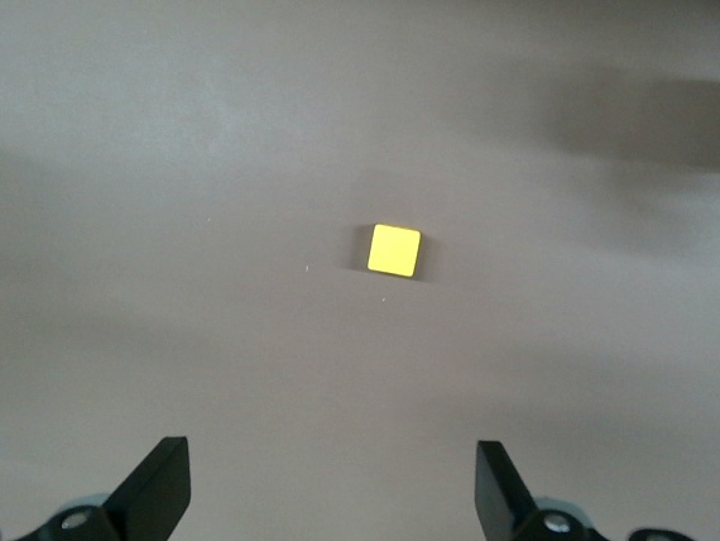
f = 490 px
the spot at pixel (113, 209) camera range ... 23.5 inches.
dist the spot at pixel (542, 103) to the spot at pixel (657, 345) ... 12.4 inches.
the spot at pixel (542, 103) observed depth ... 21.4 inches.
Euclidean the spot at pixel (608, 209)–the spot at pixel (113, 209) ... 23.0 inches.
measured depth of the spot at pixel (108, 250) ... 23.8 inches.
range to the spot at pixel (608, 209) ... 21.7 inches.
